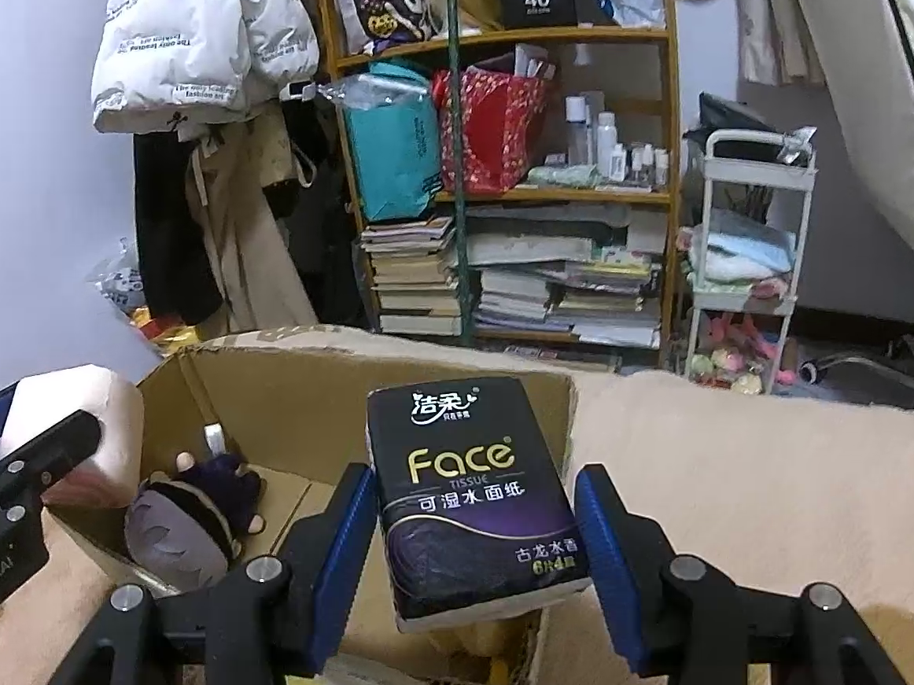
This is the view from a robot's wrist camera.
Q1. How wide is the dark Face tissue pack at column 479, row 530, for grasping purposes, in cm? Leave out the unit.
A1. 4.4

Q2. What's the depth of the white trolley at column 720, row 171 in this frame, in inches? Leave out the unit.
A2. 25.6

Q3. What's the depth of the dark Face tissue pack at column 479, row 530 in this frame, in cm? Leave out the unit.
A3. 10.5

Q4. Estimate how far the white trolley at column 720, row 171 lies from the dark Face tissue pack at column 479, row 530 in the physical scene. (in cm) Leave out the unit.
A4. 73.6

